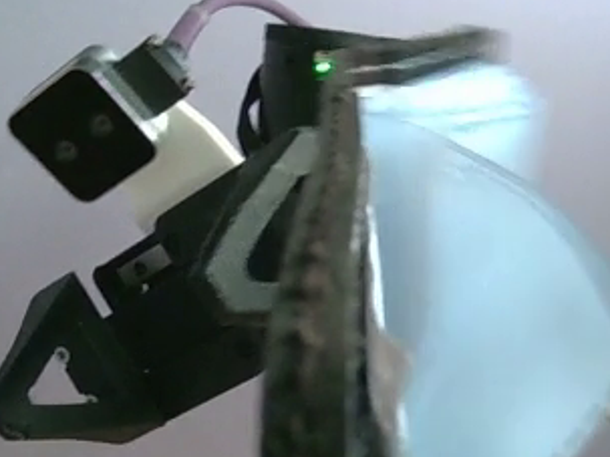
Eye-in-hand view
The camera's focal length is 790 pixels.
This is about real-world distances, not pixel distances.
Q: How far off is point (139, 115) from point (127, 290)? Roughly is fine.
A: 7 centimeters.
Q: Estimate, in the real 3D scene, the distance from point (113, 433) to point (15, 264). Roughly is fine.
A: 47 centimeters.
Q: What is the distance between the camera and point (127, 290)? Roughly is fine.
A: 31 centimeters.
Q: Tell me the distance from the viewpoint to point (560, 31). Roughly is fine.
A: 67 centimeters.
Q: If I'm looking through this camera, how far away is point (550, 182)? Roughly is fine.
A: 69 centimeters.
